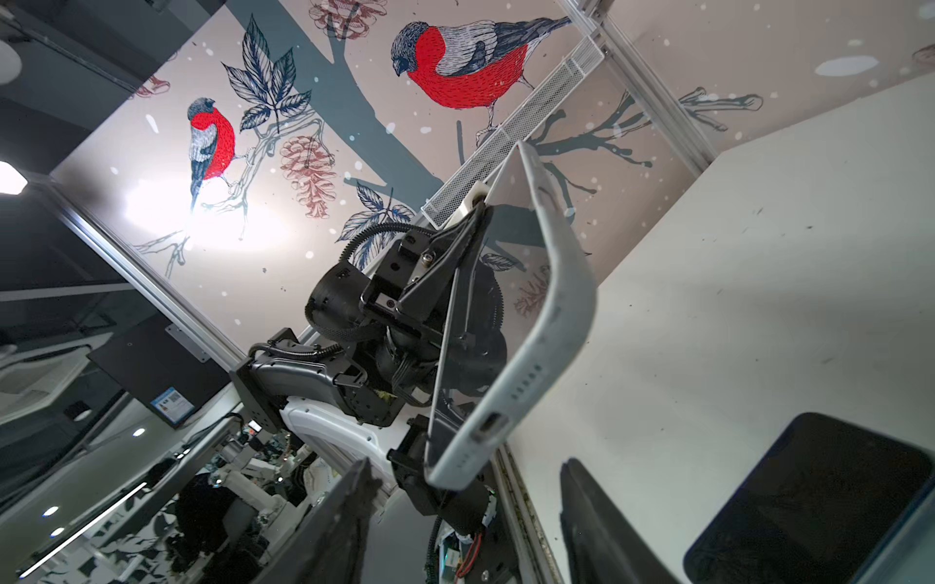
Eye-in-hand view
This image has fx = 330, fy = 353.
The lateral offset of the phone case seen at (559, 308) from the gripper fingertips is 1.9 centimetres right.
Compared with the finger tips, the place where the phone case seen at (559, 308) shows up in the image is higher.
